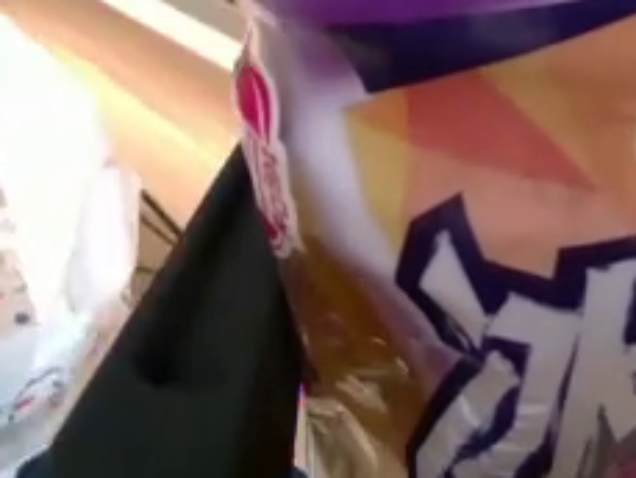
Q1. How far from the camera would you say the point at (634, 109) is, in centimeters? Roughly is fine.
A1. 6 centimeters

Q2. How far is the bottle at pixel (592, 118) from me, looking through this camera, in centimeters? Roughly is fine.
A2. 6 centimeters

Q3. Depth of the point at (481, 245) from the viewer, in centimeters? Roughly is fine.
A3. 7 centimeters

